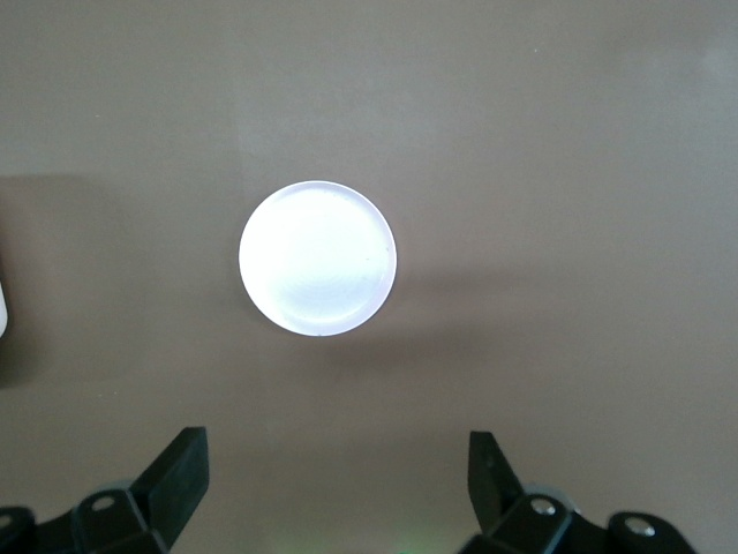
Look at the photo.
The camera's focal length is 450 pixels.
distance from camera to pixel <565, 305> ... 0.56 m
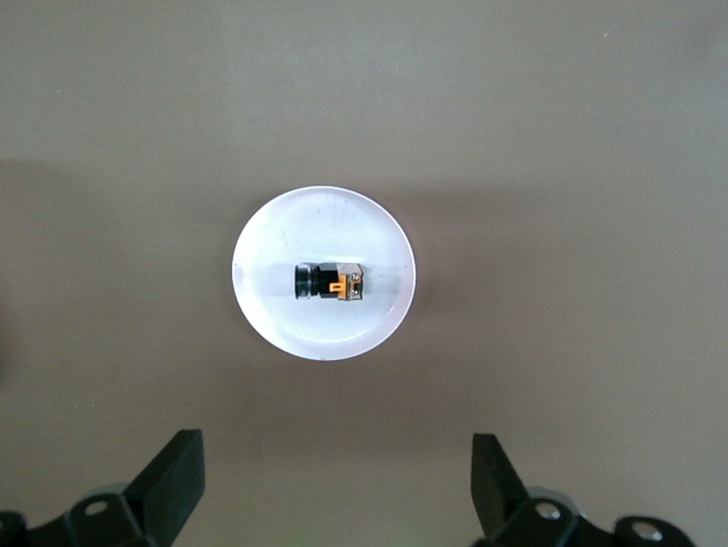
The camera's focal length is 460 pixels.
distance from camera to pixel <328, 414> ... 0.53 m
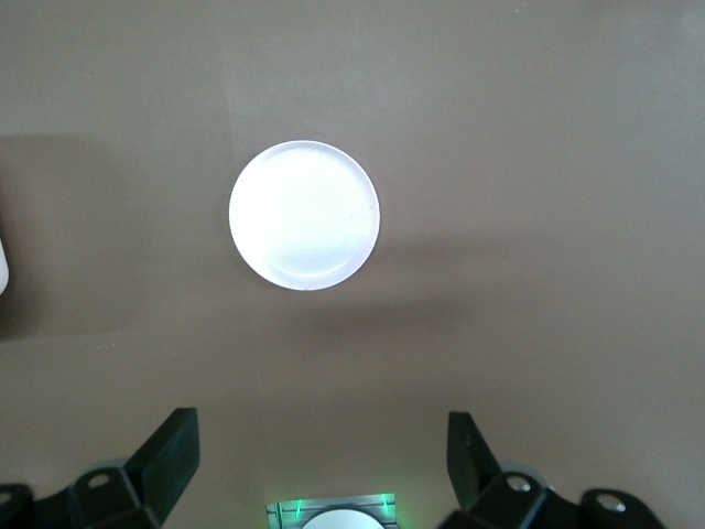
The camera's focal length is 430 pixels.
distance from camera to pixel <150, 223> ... 0.54 m
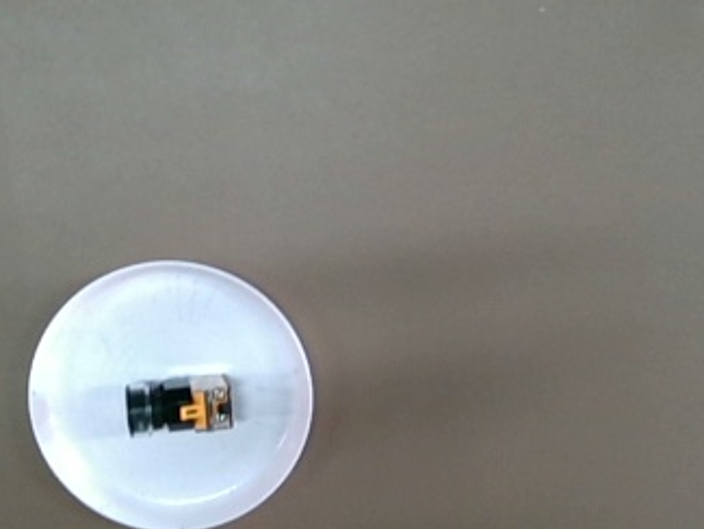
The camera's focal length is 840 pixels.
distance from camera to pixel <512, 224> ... 0.57 m
